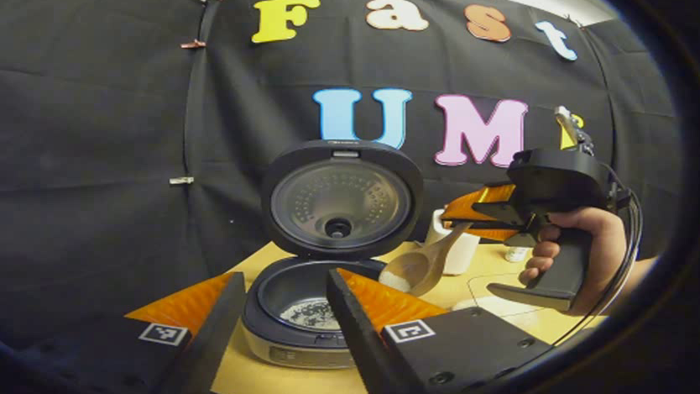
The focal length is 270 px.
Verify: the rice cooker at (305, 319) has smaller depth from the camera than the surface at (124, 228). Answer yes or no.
yes
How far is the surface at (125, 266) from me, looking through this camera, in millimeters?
Around 716mm.
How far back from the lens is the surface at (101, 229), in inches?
Roughly 24.2in.
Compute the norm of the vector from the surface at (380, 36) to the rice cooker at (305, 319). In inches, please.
Looks like 39.4in.
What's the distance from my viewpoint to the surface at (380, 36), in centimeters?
Looks like 81.5cm.
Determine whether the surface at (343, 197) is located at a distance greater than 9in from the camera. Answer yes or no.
yes
